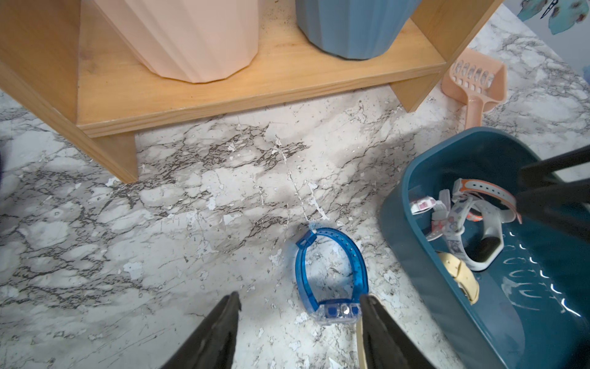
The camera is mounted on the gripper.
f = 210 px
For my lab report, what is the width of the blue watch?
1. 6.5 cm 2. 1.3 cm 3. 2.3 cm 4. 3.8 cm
1. 6.5 cm
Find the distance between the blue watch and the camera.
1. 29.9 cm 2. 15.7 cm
2. 15.7 cm
